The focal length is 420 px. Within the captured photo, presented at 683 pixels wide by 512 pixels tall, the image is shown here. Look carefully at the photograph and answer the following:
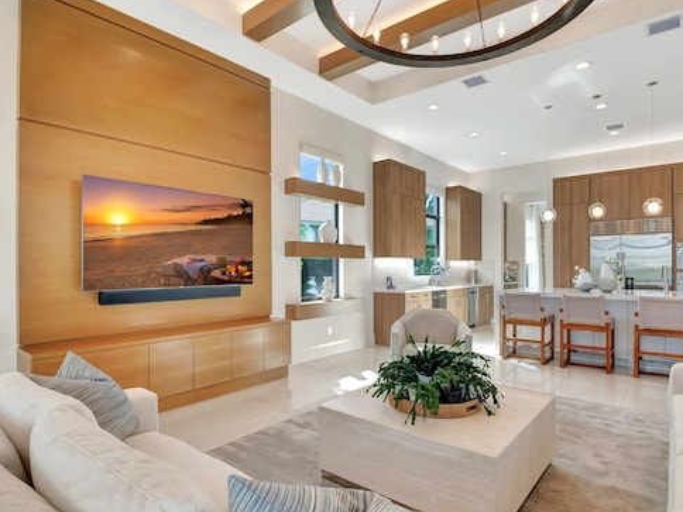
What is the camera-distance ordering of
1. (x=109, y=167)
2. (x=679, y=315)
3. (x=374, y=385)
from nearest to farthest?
(x=374, y=385), (x=109, y=167), (x=679, y=315)

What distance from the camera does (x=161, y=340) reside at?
3.57 meters

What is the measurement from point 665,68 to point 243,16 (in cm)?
444

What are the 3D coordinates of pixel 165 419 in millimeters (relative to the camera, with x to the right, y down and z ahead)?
(-1441, 1347, 3445)

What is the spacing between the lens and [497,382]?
443 cm

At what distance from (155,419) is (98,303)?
6.28 feet

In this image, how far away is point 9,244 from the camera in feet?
10.5

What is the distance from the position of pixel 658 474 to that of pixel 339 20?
318 cm

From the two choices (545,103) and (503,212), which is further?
(503,212)

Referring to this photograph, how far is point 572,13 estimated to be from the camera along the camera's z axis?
2.22 meters

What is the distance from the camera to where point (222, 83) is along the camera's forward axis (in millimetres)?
4614

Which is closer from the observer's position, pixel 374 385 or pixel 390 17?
pixel 374 385

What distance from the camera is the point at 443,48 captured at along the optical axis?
453 centimetres

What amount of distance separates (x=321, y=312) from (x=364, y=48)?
3526 mm

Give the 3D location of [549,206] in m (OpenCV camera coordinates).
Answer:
(4.14, -0.97, 8.37)

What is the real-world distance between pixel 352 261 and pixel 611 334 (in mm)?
3482

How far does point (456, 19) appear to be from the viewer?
144 inches

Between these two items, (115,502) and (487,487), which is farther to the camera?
(487,487)

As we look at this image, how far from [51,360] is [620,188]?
838 centimetres

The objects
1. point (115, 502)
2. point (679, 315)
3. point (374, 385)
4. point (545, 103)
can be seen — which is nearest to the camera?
point (115, 502)

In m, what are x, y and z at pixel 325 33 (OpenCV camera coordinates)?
(-0.16, -2.26, 4.39)

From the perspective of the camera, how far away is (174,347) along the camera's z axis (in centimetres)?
366

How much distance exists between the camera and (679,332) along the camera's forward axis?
4.41m
